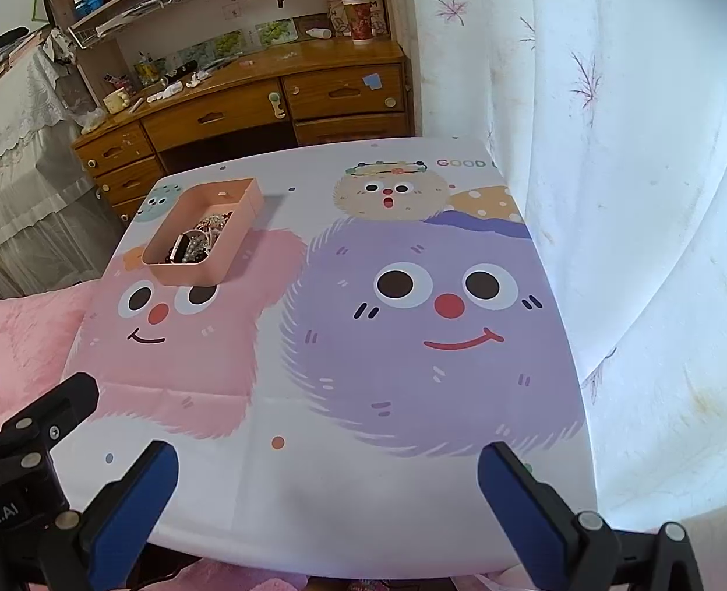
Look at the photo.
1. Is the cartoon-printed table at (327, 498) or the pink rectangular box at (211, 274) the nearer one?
The cartoon-printed table is in front.
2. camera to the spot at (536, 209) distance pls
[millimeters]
393 millimeters.
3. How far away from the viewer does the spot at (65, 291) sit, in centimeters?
Roughly 67.4 centimeters from the viewpoint.
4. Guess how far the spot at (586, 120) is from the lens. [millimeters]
It's about 232 millimeters away.
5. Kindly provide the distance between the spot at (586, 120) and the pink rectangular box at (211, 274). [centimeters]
Roughly 43.9 centimeters in a straight line.
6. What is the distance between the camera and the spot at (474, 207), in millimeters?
479 millimeters from the camera.
